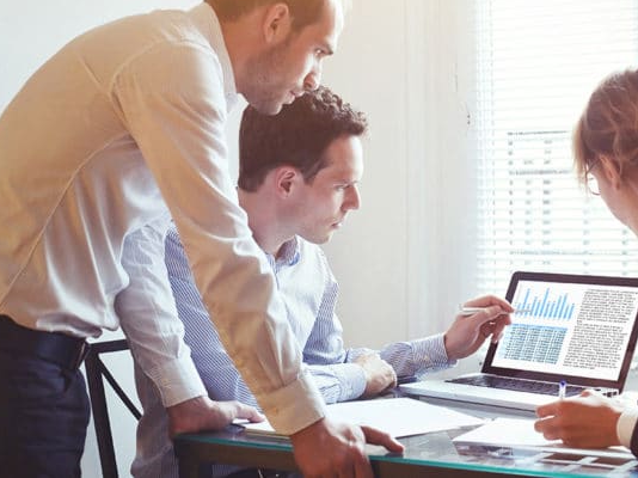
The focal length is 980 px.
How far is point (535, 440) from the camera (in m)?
1.56
